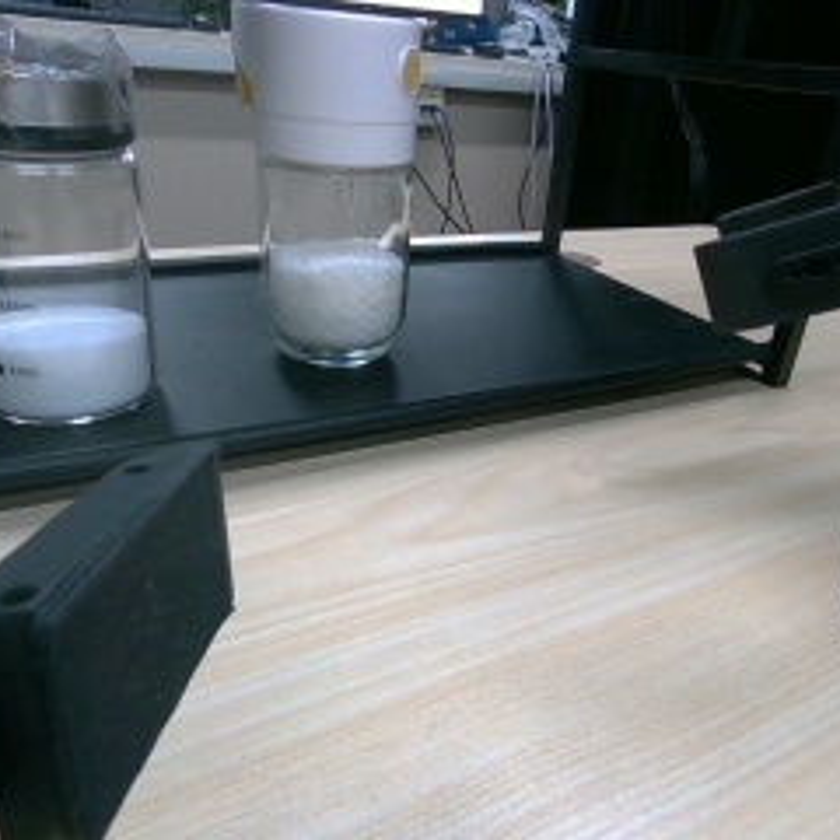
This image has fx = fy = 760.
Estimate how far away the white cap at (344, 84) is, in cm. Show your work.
Real size ~ 6.3 cm
Edges: (239, 84), (418, 84)
Apparent size = 418 - 239 = 179 px
Depth = focal length * real size / apparent size = 760 * 6.3 / 179 = 26.7 cm
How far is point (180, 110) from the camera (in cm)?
145.9
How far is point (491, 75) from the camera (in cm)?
166.2
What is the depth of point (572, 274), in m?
0.468
